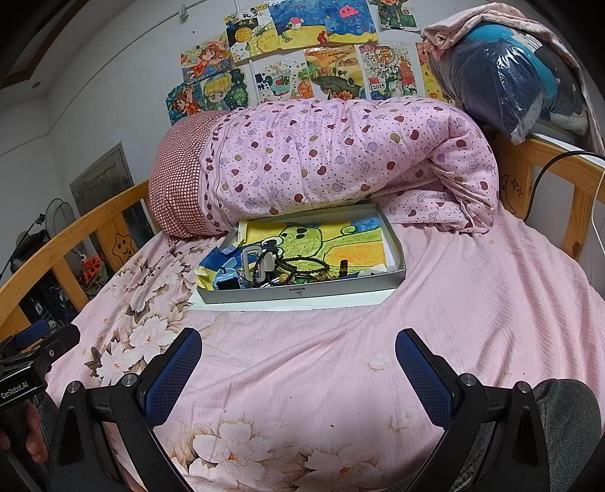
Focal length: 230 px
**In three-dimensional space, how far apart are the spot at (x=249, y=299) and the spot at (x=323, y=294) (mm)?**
120 mm

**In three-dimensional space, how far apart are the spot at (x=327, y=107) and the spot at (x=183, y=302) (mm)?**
550 mm

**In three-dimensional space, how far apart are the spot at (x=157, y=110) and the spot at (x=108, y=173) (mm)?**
659 mm

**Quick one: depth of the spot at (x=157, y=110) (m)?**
0.963 m

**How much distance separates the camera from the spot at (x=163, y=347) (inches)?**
12.3 in

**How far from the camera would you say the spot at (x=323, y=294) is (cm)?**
34.7 cm

